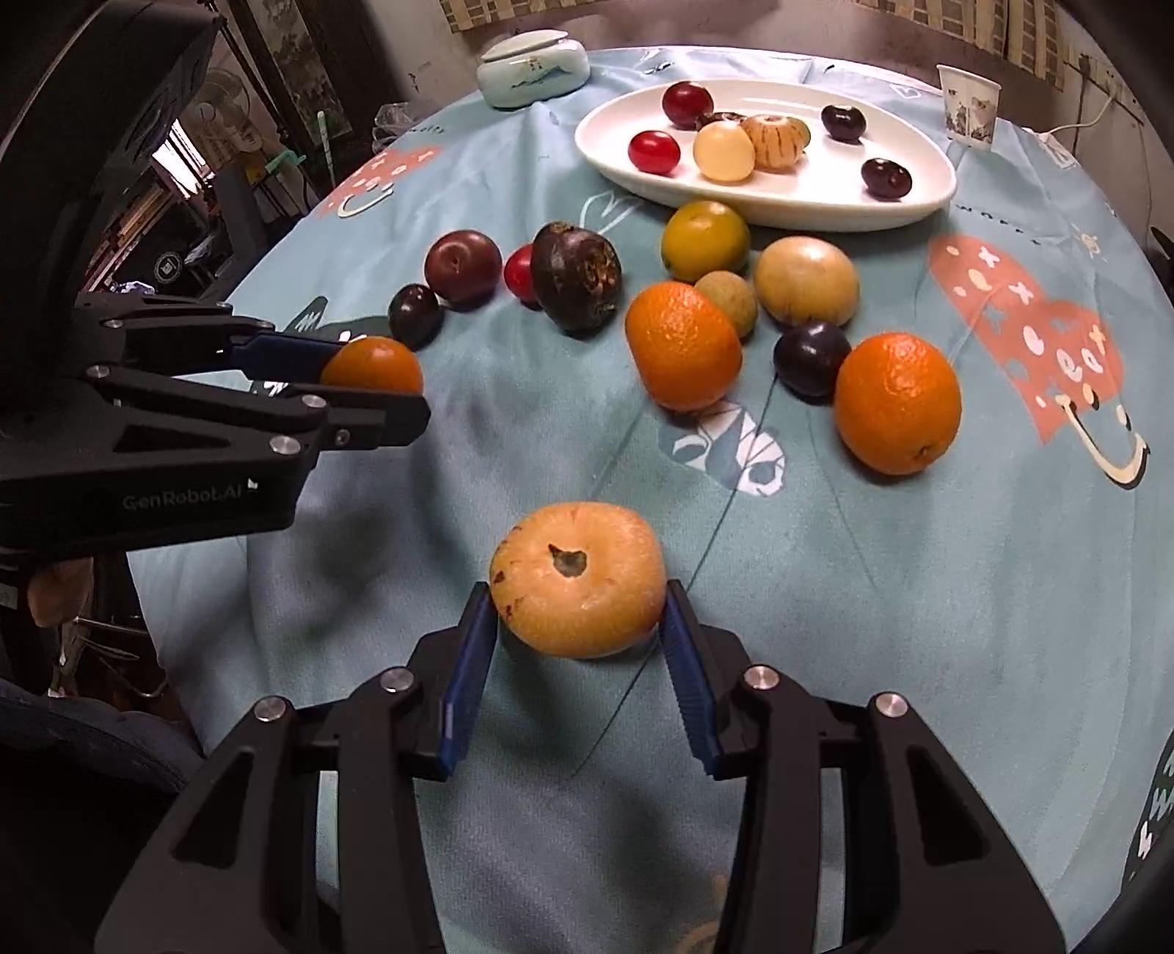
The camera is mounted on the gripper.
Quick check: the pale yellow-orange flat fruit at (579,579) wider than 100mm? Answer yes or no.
no

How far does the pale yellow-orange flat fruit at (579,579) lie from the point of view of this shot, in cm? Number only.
10.6

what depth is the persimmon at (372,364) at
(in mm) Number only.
136

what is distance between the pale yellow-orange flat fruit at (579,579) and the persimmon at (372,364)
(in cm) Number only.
9.8

